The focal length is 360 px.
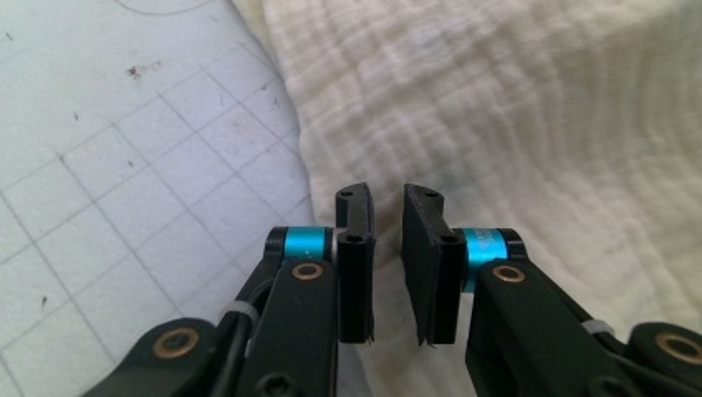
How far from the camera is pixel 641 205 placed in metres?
0.10

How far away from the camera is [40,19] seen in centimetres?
15.3

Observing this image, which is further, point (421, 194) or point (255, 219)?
point (255, 219)

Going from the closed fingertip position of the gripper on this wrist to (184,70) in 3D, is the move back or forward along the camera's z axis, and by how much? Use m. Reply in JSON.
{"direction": "forward", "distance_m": 0.030}

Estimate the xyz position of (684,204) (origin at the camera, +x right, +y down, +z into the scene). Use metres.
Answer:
(0.093, 0.002, 0.100)

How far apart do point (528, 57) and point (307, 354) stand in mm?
91

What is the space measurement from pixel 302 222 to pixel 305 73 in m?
0.05

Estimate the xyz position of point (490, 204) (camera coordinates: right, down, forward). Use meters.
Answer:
(0.040, 0.002, 0.102)

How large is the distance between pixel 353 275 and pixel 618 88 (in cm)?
8.9

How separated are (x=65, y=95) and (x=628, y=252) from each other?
0.20 m

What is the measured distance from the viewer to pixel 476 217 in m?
0.10

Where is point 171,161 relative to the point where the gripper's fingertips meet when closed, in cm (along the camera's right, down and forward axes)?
(-7.2, -2.0, 1.1)

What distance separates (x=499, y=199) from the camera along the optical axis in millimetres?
102

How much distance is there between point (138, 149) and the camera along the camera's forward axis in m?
0.13

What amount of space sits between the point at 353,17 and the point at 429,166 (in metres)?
0.06

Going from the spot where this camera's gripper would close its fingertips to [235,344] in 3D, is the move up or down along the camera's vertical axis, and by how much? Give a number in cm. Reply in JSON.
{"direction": "down", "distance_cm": 1.7}

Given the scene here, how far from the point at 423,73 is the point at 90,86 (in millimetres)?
127

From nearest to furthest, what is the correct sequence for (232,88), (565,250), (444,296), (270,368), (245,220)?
(270,368)
(444,296)
(565,250)
(245,220)
(232,88)

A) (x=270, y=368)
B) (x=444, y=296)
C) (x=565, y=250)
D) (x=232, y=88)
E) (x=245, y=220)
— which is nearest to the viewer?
(x=270, y=368)

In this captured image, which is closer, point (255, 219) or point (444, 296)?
point (444, 296)

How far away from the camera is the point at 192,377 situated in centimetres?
5.1

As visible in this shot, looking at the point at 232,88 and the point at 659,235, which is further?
the point at 232,88

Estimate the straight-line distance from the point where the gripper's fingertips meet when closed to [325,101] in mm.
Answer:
42

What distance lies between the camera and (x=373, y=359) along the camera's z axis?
0.10m

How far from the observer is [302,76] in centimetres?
12.4

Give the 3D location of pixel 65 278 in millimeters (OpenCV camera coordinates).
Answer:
(-85, 24, 106)

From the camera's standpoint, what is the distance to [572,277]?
0.09m
